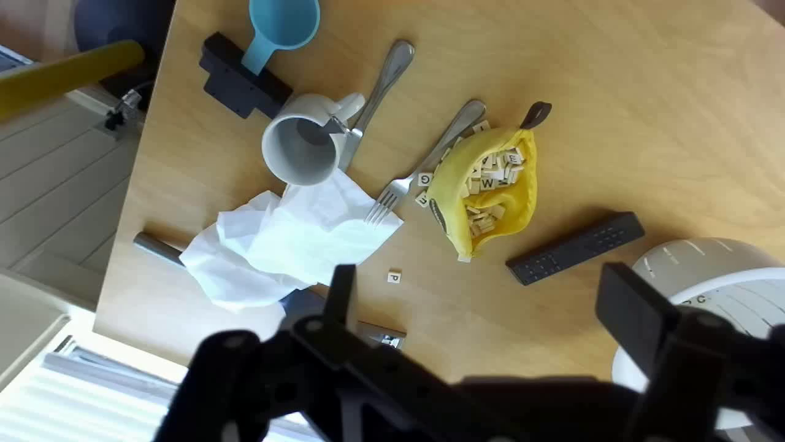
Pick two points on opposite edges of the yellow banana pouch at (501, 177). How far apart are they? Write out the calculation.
Real span ≈ 13.3 cm
Edge pixels: (477, 133), (527, 224)
Span in the image = √((527 − 477)² + (224 − 133)²) = 104 px
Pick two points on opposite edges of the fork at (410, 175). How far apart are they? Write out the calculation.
Real span ≈ 22.0 cm
Edge pixels: (366, 222), (481, 101)
Span in the image = √((481 − 366)² + (222 − 101)²) = 167 px
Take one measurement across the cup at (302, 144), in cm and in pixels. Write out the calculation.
Real span ≈ 10.5 cm
Edge pixels: (282, 180), (329, 99)
Span in the image = √((329 − 282)² + (180 − 99)²) = 94 px
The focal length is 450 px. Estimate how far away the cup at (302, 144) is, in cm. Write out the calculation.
Distance from the camera = focal length × real span ÷ span in the image = 450 × 10.5 ÷ 94 = 50.3 cm
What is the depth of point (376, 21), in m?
0.497
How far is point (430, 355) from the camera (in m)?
0.787
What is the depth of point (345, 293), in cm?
13.4
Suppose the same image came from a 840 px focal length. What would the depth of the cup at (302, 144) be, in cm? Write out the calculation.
Distance from the camera = focal length × real span ÷ span in the image = 840 × 10.5 ÷ 94 = 93.8 cm
